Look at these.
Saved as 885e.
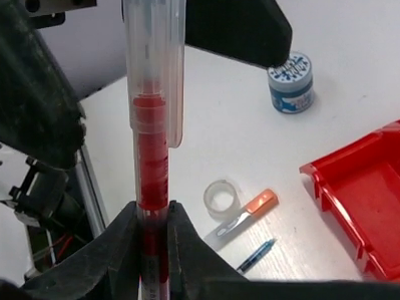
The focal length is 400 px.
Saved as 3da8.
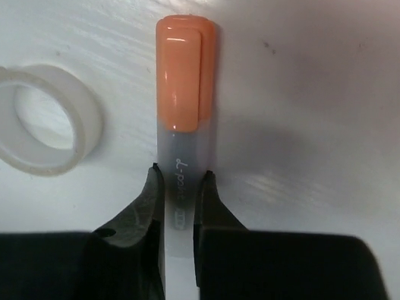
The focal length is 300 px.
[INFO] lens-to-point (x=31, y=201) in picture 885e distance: 499 millimeters
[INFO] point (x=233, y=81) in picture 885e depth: 694 millimeters
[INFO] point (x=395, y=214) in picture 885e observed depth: 503 millimeters
